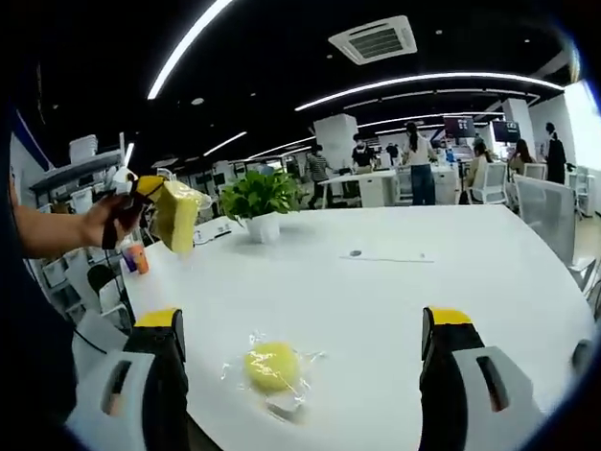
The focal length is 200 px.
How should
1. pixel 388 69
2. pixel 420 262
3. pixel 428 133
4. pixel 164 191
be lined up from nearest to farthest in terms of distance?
pixel 164 191, pixel 420 262, pixel 388 69, pixel 428 133

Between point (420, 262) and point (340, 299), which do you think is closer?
point (340, 299)

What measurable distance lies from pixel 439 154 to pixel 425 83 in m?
1.853

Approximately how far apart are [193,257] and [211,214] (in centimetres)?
487.8

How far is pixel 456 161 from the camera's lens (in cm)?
228.6

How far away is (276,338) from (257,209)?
1.934 ft

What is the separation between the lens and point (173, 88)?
2.096 m

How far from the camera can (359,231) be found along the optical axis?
31.14 inches

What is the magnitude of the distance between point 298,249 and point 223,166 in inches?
220.73

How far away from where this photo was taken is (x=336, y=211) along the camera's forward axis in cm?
119.1

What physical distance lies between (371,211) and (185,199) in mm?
962

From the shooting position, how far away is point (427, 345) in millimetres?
72

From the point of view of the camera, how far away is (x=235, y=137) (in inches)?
200.92

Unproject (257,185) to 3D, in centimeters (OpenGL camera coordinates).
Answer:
(-17.9, 16.4, -81.2)

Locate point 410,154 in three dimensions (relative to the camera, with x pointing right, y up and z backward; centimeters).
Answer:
(149.2, 96.6, -232.1)

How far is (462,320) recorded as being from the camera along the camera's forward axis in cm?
6.8

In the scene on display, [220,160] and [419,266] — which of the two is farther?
[220,160]

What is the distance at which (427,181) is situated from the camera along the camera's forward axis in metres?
2.277

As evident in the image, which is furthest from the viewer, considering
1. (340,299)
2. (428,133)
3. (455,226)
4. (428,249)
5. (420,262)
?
(428,133)

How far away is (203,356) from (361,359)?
0.288 m

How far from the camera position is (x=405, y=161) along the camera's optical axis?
8.139ft

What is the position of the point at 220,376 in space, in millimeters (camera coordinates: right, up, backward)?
(-135, -256, -250)

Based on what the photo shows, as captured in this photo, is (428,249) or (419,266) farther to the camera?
(428,249)
